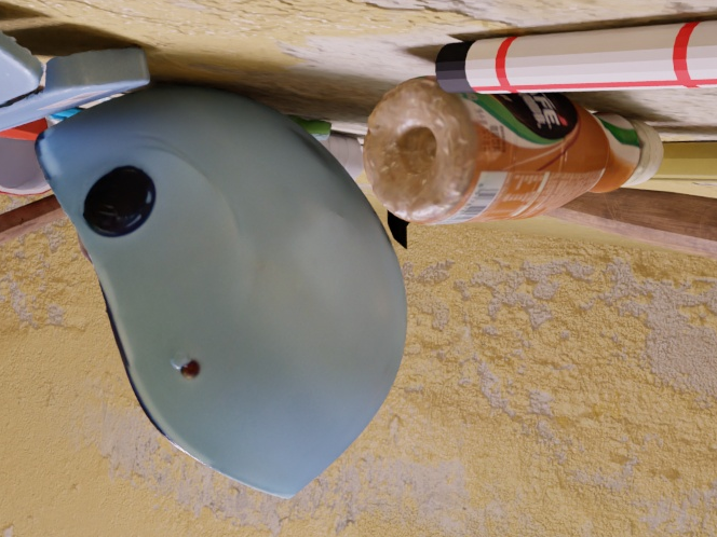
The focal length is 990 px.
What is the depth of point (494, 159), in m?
0.406
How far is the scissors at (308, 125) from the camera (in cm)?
67.8
